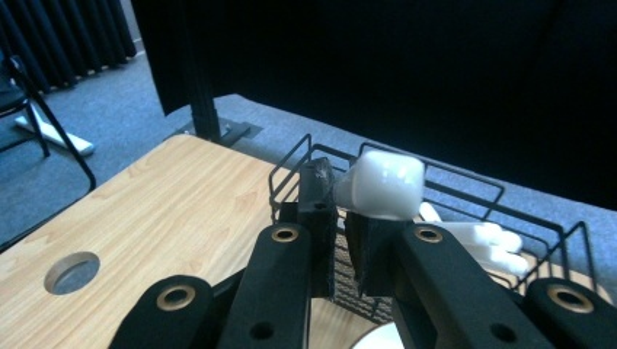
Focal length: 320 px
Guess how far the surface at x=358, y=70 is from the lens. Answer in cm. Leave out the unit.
111.4
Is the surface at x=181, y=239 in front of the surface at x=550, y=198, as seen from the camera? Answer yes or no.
yes
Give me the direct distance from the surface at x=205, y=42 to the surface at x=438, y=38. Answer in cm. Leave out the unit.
87.8
